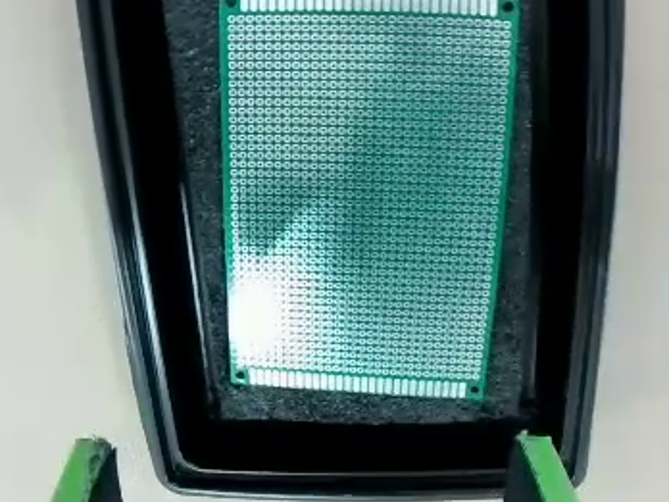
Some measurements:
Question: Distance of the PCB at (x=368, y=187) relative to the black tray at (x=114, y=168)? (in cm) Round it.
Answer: 7 cm

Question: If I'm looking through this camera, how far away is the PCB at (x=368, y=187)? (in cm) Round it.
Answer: 19 cm

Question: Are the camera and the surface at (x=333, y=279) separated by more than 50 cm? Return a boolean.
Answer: false

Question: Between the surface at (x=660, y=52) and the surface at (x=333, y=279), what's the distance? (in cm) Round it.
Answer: 12 cm

